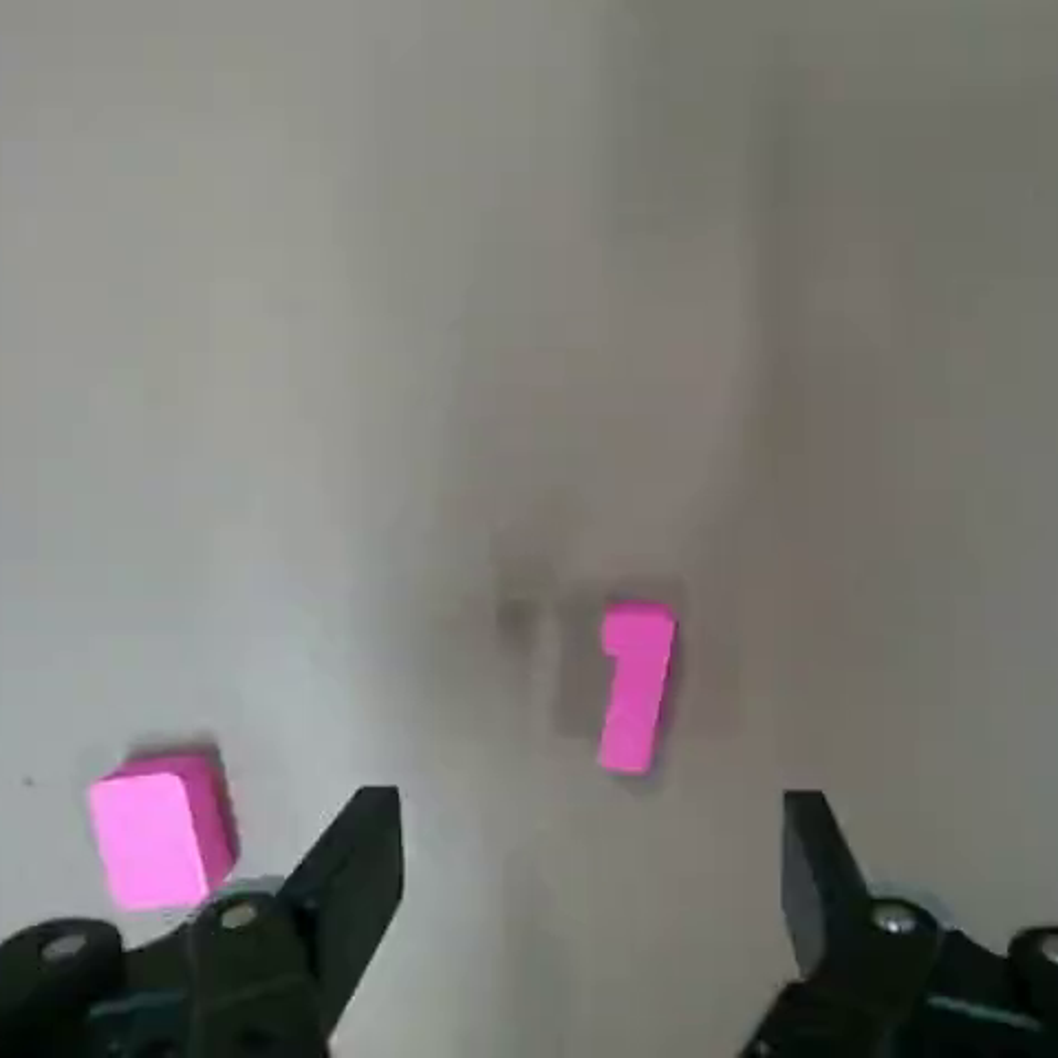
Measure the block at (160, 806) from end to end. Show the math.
Real span ≈ 3.8 cm
Edges: (149, 750), (181, 908)
Apparent span = √((181 - 149)² + (908 - 750)²) = 161 px
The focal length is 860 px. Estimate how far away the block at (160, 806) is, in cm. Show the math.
Distance = focal length × real span / apparent span = 860 × 3.8 / 161 = 20.3 cm
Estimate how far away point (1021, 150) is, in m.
0.18
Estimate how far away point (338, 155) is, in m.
0.18
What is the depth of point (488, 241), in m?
0.19
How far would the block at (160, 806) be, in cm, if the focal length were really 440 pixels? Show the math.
Distance = focal length × real span / apparent span = 440 × 3.8 / 161 = 10.4 cm
